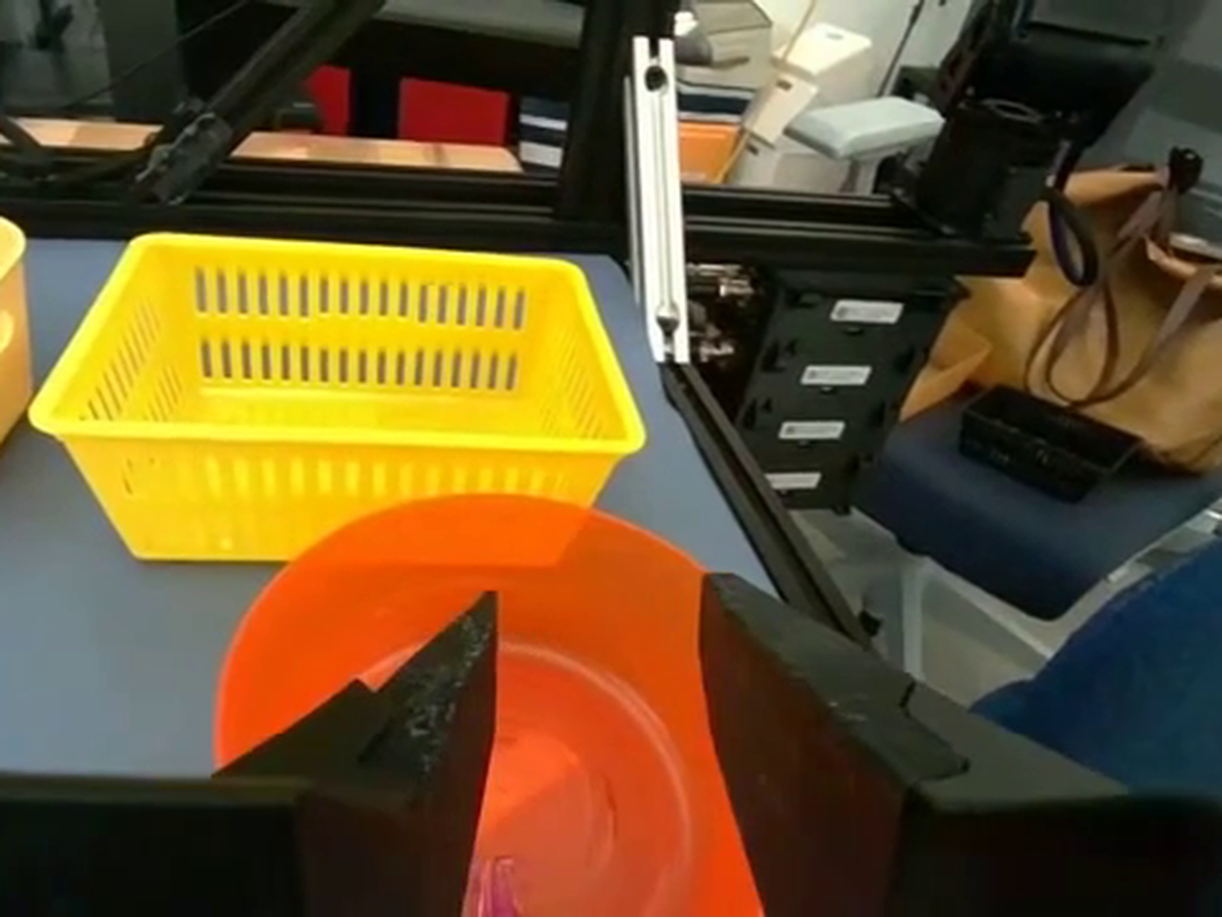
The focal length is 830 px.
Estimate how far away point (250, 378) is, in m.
0.301
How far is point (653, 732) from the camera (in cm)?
20.7
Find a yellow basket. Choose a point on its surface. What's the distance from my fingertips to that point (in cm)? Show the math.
Where the fingertips would meet: pixel (580, 611), depth ≈ 11.0 cm
Yellow basket: pixel (301, 383), depth ≈ 30.4 cm
Ahead = object depth - fingertip depth = 30.4 - 11.0 = 19.4 cm
Right of the fingertips ≈ -8.5 cm
Down from the fingertips ≈ -5.0 cm
Total distance = √(ahead² + right² + down²) = √(19.4² + (-8.5)² + (-5.0)²) = 21.8 cm
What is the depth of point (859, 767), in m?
0.065
